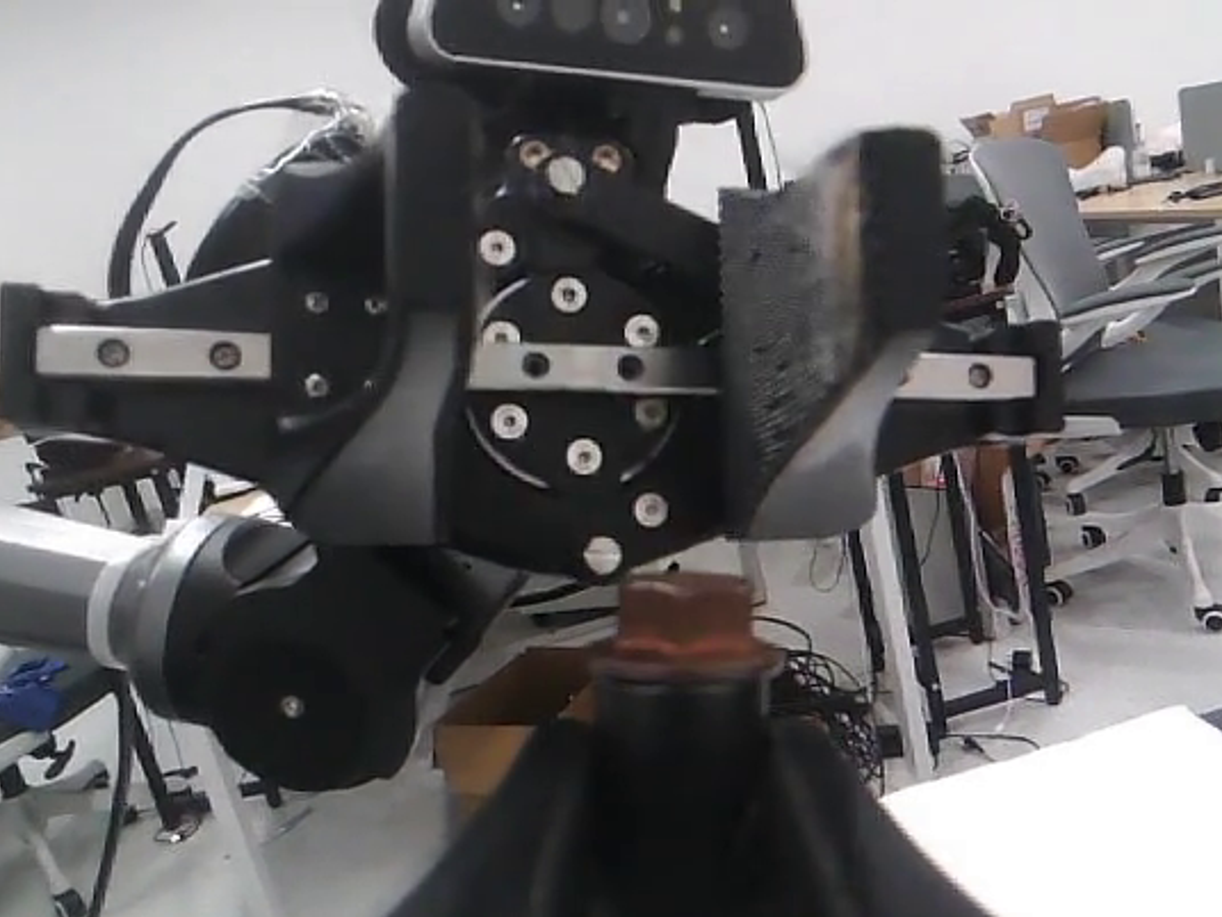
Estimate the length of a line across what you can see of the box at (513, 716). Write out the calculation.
Actual span ≈ 39.1 cm
Opposite edges: (445, 771), (589, 656)
Apparent span = √((589 − 445)² + (771 − 656)²) = 184 px
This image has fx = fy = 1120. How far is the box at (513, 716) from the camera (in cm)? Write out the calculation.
Depth = focal length × actual span / apparent span = 1120 × 39.1 / 184 = 238.0 cm
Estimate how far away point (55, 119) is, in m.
3.54
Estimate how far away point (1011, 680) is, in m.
2.29
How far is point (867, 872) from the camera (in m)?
0.09
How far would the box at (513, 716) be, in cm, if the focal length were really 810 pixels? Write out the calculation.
Depth = focal length × actual span / apparent span = 810 × 39.1 / 184 = 172.1 cm
